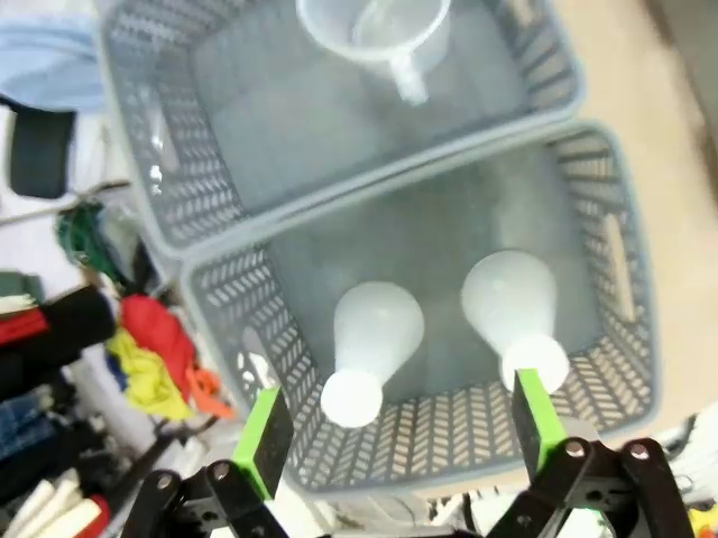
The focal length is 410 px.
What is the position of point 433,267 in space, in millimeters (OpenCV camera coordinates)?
(64, -7, 359)

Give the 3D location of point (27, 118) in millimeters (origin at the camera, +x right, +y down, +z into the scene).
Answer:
(-1163, -549, 995)

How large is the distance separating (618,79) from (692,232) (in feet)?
0.534

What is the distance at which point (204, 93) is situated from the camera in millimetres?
357

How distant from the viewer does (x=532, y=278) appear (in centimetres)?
30.5

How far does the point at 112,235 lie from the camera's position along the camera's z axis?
51.19 inches

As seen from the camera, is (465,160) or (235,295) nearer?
(465,160)

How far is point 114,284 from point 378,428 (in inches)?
55.01

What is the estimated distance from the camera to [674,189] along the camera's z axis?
0.295 metres

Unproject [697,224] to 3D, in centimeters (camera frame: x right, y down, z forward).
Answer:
(32.5, -4.9, 29.7)

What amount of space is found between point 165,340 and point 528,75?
1380 mm

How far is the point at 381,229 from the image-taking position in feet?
1.183

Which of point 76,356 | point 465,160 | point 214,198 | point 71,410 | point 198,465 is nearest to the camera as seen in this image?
point 465,160

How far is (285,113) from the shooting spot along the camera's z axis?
0.348m

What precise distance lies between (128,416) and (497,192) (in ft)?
6.954

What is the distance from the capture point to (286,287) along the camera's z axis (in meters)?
0.395

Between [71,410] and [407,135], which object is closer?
[407,135]

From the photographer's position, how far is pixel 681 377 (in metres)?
0.339

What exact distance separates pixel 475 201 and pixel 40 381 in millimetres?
1239

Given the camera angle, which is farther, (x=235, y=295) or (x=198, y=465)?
(x=198, y=465)

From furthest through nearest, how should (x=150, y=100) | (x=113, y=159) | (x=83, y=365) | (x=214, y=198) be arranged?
(x=83, y=365) → (x=113, y=159) → (x=214, y=198) → (x=150, y=100)

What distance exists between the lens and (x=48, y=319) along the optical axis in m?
0.940

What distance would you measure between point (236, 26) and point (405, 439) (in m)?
0.419
